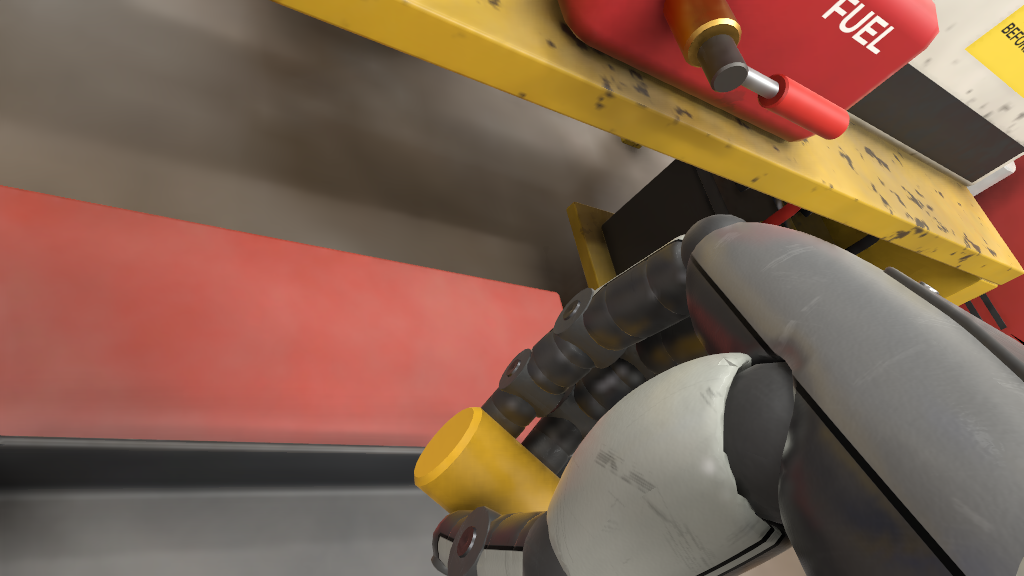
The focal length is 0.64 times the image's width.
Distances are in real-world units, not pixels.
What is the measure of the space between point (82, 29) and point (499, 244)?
55.1cm

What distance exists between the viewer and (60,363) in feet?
0.804

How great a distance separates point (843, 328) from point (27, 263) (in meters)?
0.291

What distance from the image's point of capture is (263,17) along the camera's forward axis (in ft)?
2.981

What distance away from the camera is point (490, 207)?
3.188 ft

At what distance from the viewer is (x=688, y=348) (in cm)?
14.0

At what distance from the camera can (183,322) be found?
27.9 cm

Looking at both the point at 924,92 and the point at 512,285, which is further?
the point at 924,92

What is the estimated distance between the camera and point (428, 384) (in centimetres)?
33.4

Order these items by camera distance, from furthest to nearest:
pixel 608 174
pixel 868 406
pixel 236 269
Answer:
pixel 608 174, pixel 236 269, pixel 868 406

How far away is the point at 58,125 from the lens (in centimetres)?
65.5

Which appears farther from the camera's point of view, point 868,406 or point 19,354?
point 19,354

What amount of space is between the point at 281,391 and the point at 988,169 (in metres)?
0.853

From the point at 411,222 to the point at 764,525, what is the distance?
813 mm

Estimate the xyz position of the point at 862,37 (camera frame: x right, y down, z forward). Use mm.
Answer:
(226, -162, 426)

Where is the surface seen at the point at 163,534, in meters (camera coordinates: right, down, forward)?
(-0.122, 0.087, 0.232)

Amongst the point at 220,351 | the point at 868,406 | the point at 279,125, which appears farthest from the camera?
the point at 279,125

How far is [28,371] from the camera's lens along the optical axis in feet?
0.780

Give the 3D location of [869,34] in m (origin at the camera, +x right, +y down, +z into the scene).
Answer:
(0.230, -0.163, 0.425)

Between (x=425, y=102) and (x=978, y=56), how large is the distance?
69.9cm

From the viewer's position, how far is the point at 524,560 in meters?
0.098

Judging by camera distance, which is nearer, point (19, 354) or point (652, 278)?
point (652, 278)

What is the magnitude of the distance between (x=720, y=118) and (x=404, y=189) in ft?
1.666
